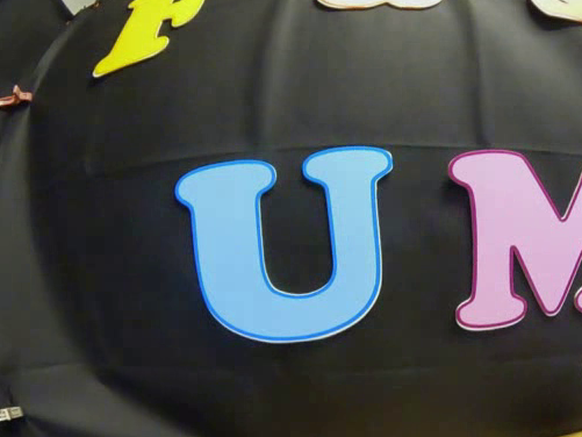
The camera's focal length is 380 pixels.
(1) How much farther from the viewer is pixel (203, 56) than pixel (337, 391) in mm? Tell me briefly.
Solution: 89 mm behind.
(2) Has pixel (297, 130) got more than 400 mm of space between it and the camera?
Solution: Yes
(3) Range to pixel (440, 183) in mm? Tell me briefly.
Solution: Pixel (440, 183) sits about 473 mm away.
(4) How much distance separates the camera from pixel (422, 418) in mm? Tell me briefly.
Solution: That's 461 mm.
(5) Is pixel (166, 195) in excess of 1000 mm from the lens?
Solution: No
